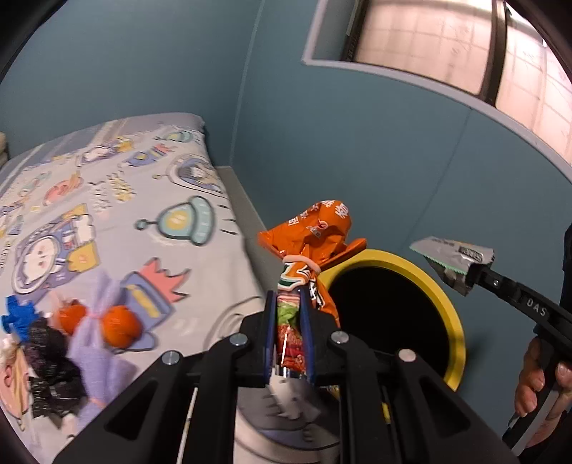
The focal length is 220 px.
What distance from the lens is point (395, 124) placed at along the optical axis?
0.416 meters

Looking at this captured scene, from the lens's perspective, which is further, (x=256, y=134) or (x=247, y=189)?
(x=247, y=189)

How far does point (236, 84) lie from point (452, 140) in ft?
4.838

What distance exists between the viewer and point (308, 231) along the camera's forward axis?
143 mm

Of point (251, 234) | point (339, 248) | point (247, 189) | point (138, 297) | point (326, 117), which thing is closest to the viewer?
point (339, 248)

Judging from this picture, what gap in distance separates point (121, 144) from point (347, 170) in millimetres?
849

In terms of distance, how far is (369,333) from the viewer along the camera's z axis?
406 millimetres

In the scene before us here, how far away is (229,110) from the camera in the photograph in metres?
1.359

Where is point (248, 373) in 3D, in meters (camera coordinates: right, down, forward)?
(-0.012, 0.042, 0.061)

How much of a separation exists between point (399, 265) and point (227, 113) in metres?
1.557

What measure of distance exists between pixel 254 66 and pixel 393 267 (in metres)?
1.410

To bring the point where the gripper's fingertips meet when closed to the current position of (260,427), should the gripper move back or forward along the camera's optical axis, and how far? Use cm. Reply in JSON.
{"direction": "forward", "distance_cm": 4.7}

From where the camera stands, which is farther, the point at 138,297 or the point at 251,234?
the point at 251,234

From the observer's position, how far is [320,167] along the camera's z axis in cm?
70.3

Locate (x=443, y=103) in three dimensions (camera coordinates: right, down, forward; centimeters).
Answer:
(32.0, -28.3, 29.1)

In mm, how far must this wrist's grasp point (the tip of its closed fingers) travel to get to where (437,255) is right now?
131

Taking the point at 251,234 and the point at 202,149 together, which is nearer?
the point at 202,149

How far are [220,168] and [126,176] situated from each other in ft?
4.014

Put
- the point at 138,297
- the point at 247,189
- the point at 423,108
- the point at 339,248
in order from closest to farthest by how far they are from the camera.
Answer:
the point at 339,248
the point at 138,297
the point at 423,108
the point at 247,189

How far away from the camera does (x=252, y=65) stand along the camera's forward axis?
3.517 ft

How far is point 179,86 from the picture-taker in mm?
1070

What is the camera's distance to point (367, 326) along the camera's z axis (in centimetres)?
40.2

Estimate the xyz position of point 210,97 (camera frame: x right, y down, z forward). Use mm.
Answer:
(-531, -1016, 1229)

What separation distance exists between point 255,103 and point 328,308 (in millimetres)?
1325

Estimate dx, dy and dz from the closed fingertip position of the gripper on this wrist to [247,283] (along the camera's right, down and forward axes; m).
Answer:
(-0.060, 0.029, 0.207)

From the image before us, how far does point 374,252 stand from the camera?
1.133ft

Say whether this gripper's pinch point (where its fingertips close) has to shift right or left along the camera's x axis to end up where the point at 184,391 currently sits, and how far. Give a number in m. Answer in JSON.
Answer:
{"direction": "left", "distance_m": 0.033}
